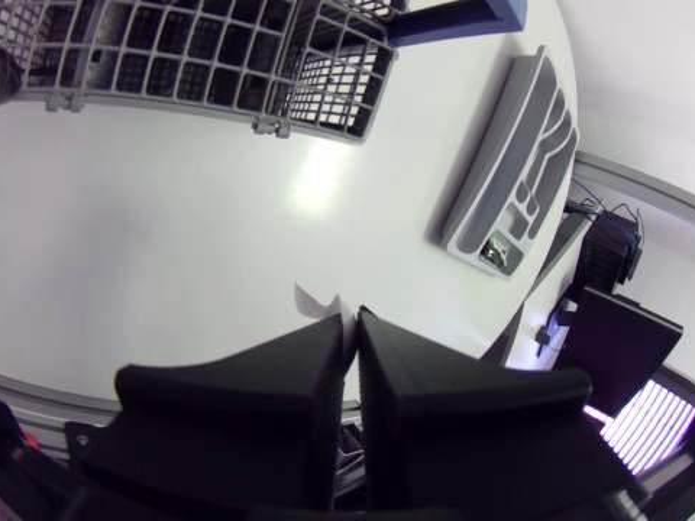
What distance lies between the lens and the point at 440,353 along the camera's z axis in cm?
6.6

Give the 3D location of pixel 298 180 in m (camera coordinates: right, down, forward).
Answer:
(-0.045, -0.074, 0.296)

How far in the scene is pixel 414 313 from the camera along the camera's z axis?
500 mm

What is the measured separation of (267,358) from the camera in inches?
2.39

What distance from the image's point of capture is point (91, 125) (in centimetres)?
17.2

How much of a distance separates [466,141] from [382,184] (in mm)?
158

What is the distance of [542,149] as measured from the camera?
529 millimetres

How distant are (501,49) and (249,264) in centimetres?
45.9

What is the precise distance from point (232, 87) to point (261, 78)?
14mm

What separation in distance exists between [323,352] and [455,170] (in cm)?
40.9

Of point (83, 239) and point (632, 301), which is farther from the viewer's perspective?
point (632, 301)

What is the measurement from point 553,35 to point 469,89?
13.68 inches

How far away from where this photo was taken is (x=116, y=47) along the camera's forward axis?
87 millimetres

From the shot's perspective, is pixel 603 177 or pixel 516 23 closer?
pixel 516 23

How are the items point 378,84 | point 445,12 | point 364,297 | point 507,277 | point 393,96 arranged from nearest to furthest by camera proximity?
point 445,12 < point 378,84 < point 393,96 < point 364,297 < point 507,277

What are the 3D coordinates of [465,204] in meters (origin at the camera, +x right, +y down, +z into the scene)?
(0.156, -0.072, 0.410)

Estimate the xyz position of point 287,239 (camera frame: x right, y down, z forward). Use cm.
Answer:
(-5.9, -2.0, 31.6)

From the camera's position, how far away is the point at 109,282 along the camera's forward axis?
0.748 ft

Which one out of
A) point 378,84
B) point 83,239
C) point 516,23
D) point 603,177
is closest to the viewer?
point 516,23

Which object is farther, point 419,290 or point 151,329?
point 419,290

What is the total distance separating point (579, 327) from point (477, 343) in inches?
26.80

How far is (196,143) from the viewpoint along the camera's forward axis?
0.749 ft

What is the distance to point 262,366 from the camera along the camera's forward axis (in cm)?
5.6
